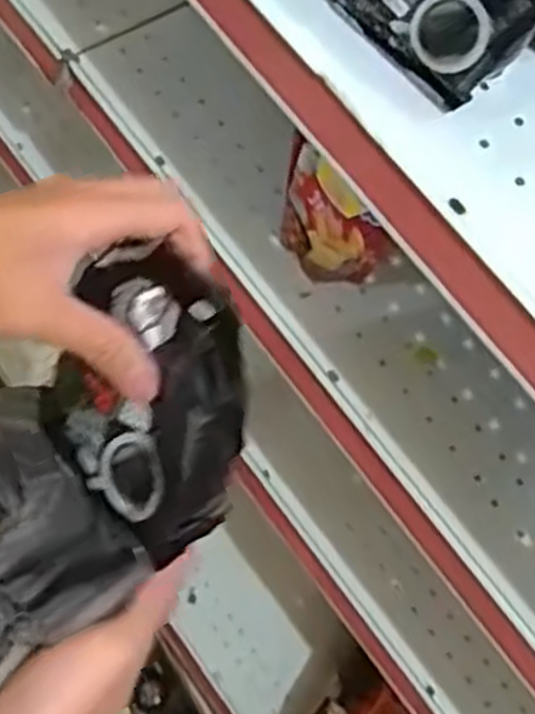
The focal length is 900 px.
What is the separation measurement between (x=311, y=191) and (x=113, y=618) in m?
0.33

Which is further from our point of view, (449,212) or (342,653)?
(342,653)

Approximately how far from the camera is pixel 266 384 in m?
0.87

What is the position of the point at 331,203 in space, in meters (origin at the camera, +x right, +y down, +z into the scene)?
(0.042, -0.103, 0.599)

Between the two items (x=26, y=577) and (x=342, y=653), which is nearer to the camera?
(x=26, y=577)

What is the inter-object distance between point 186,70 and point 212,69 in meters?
0.02

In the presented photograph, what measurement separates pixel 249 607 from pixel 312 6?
3.009ft

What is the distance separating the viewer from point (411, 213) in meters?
0.43

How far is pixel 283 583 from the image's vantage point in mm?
1209

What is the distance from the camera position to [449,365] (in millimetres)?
652

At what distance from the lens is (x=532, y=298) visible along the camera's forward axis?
1.345 ft

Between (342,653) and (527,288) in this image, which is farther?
(342,653)

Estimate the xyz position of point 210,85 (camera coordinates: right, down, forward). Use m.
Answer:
(-0.045, -0.218, 0.702)

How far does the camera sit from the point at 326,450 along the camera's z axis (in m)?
0.87

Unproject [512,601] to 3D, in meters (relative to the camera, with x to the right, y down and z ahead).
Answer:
(0.156, 0.154, 0.599)

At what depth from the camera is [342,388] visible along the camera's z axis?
0.63 m

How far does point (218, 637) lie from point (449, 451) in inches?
26.91

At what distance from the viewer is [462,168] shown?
0.43 meters

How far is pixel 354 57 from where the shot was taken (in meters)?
0.44

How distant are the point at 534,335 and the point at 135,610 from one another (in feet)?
0.70

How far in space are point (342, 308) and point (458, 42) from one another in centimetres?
26.9
